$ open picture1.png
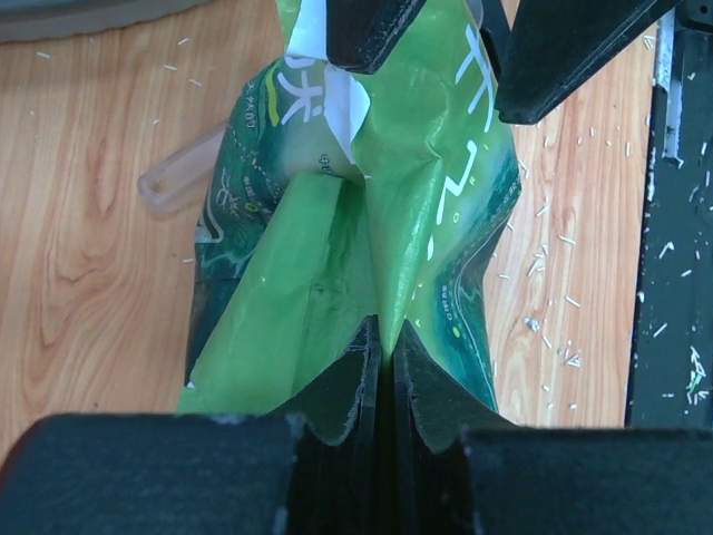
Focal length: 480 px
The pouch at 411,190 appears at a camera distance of 12.3 cm.
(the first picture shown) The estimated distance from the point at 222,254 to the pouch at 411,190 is 10.9 cm.
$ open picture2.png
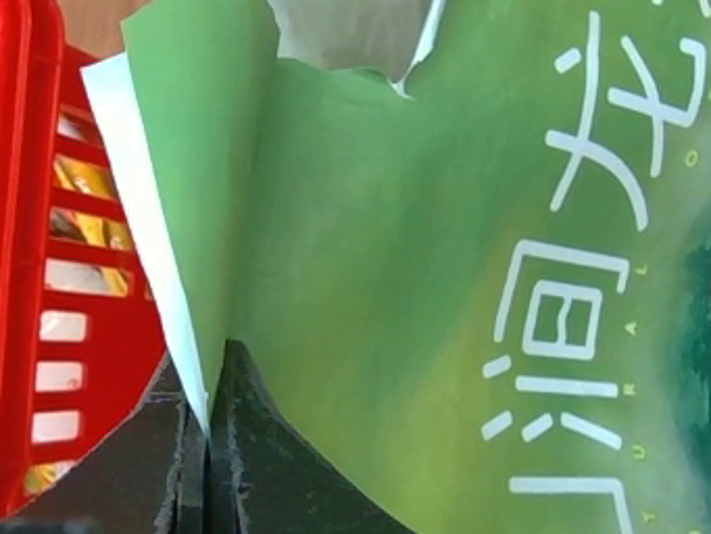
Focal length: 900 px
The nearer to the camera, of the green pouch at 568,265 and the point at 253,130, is the point at 253,130.
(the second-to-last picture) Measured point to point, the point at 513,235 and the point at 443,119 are 21.4 cm apart.
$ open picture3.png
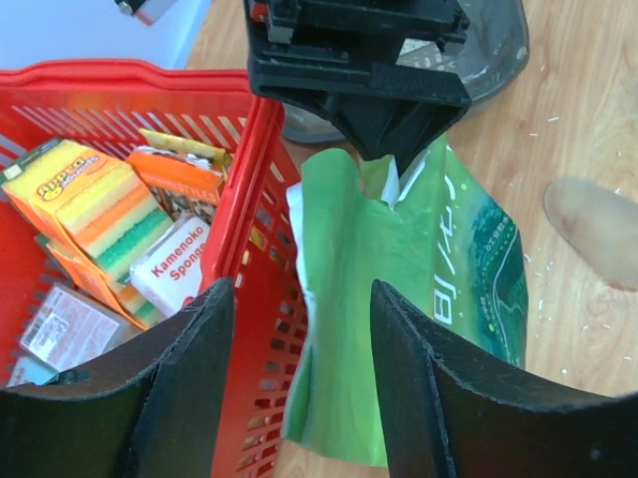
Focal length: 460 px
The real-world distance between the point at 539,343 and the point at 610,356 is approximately 5.2 cm.
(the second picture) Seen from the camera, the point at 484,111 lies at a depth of 17.4 cm.
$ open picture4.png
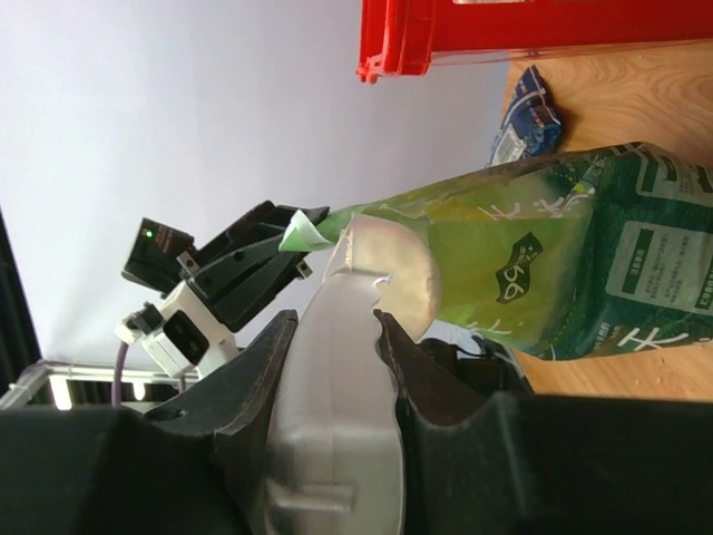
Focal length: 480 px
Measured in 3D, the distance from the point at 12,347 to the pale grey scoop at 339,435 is 317.8 cm.
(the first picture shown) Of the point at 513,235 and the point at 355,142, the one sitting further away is the point at 513,235.
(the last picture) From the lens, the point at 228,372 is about 9.6 cm away.
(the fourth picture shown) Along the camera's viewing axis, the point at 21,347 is 260.8 cm out.
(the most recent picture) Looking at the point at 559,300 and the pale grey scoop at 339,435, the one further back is the point at 559,300.
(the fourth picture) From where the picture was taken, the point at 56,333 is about 103.1 cm away.
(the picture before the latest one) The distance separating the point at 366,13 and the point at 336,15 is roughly 1.3 cm.
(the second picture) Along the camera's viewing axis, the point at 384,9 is 17.9 cm out.
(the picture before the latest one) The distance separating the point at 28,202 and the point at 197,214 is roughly 13.5 cm.
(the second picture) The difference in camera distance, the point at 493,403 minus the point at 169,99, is 5.4 cm.
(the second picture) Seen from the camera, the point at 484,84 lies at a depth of 17.3 cm.
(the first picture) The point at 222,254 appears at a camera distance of 20.5 cm.
